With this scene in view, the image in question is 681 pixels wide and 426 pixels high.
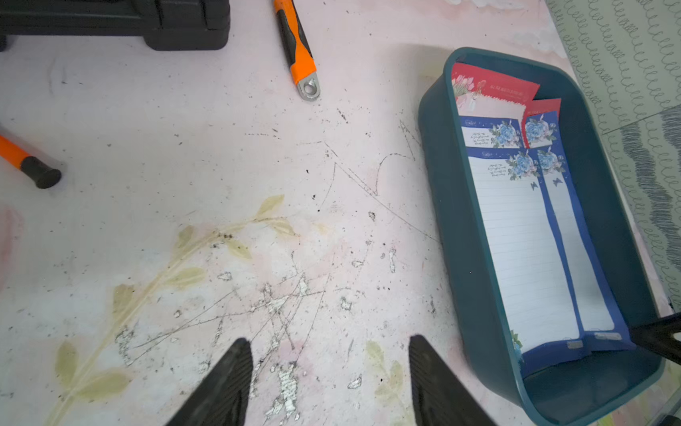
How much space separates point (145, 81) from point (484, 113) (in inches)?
15.37

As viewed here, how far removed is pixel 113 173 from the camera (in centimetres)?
20.3

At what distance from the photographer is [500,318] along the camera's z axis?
0.783ft

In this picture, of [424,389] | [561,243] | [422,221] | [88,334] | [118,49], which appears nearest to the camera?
[424,389]

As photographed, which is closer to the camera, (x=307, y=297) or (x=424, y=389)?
(x=424, y=389)

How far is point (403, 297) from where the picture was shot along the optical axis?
282mm

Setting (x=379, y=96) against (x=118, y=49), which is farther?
(x=379, y=96)

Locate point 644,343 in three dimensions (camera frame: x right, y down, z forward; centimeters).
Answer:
(31.2, 12.5, 29.6)

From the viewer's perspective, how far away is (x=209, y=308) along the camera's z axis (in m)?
0.212

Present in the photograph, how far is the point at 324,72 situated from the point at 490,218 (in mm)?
258

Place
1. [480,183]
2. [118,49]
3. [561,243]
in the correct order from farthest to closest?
[561,243] > [480,183] > [118,49]

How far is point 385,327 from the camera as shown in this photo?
268 mm

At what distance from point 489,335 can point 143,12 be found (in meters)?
0.380

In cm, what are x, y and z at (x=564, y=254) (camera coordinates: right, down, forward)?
(29.3, 5.0, 36.7)

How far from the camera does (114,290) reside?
191mm

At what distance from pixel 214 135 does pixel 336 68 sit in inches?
6.24

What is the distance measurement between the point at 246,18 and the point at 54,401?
333 mm

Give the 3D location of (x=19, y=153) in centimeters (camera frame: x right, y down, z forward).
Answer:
(-22.2, -3.9, 17.5)

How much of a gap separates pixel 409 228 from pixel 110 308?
0.887ft

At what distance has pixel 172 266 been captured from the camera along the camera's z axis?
207mm

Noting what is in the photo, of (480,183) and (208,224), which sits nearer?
(208,224)

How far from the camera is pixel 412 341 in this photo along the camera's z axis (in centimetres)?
9.5

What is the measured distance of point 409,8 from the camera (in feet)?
1.234
